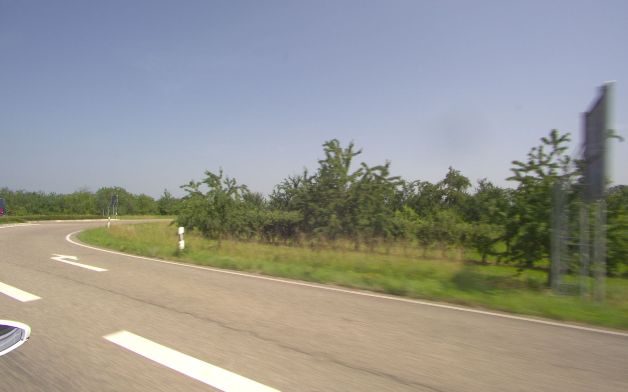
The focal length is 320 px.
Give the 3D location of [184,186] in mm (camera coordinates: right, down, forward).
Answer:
(-8785, -1017, 21801)

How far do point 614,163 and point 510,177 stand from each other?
37.6ft

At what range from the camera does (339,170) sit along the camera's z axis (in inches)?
635

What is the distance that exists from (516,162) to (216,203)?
1742 centimetres

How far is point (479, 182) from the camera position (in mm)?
31184

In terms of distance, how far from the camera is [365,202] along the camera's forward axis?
1865 cm

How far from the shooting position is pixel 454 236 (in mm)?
20980

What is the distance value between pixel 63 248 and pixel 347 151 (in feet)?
42.0

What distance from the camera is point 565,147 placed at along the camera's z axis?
13203 millimetres

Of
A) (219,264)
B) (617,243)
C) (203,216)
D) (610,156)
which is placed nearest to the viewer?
(610,156)

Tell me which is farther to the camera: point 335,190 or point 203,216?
point 203,216

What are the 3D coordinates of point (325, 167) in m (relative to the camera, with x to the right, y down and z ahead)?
(0.57, -1.71, 16.48)

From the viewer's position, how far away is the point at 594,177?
6485mm

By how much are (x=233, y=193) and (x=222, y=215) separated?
1580 mm

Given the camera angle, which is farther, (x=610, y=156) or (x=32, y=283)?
(x=32, y=283)

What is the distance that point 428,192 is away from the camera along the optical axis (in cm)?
3298

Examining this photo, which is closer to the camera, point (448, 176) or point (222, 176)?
point (222, 176)

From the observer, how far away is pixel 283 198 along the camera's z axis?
140ft

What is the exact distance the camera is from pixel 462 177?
39.0m

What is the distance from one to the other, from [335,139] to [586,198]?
11447 millimetres

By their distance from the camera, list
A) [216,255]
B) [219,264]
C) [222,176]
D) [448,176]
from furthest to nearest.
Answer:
[448,176]
[222,176]
[216,255]
[219,264]

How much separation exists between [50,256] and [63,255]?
386 mm

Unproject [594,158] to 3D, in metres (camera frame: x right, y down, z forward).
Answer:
(5.68, -0.85, 6.52)
